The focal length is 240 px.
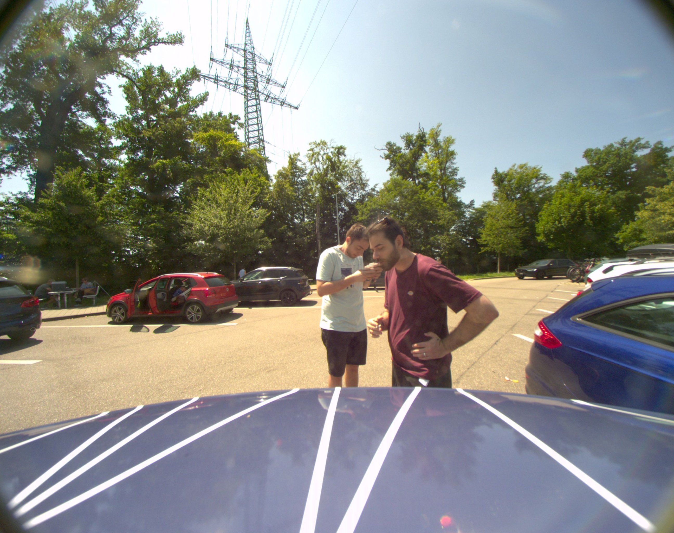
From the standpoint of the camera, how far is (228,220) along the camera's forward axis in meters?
16.2

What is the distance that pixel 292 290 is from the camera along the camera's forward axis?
9420 mm

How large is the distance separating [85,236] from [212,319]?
9708 millimetres

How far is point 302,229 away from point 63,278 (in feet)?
59.2

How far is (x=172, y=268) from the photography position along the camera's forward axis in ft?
67.6

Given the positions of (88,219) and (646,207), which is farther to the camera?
(646,207)

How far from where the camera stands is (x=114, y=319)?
710cm

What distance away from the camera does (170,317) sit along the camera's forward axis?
697cm

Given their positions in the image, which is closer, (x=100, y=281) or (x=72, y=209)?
(x=72, y=209)

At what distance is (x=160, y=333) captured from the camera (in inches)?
255

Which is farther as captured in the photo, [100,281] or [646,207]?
[100,281]

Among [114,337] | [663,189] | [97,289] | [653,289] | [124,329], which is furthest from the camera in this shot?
[663,189]

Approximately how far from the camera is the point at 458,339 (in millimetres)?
1047

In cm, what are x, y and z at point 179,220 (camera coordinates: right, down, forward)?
(-1438, -443, 2147)

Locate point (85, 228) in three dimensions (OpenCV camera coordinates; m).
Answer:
(-12.85, -2.04, 12.03)

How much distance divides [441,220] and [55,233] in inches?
1202

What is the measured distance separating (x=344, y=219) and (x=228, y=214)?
15.5m

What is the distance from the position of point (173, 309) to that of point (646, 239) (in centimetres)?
2562

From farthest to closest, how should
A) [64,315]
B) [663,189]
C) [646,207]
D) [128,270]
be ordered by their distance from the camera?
1. [128,270]
2. [646,207]
3. [663,189]
4. [64,315]

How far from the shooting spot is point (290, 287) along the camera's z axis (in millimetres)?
9475

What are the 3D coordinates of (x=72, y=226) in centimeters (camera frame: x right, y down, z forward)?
(-1313, -208, 1168)

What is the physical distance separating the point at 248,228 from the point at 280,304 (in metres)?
8.31

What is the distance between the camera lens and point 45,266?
1618 cm
